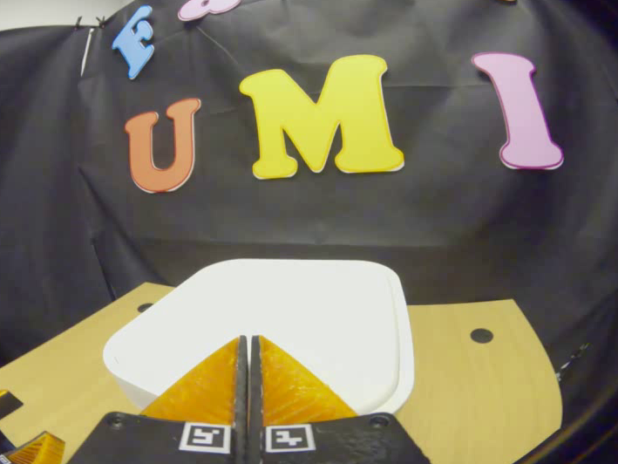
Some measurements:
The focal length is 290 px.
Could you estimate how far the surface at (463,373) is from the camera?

roughly 39.7 cm

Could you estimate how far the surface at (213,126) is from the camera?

roughly 67.0 cm

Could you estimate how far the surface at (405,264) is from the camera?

roughly 63.0 cm

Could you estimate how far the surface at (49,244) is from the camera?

roughly 71.5 cm

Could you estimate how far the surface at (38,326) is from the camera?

roughly 62.8 cm

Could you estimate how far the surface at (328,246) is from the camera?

roughly 68.1 cm

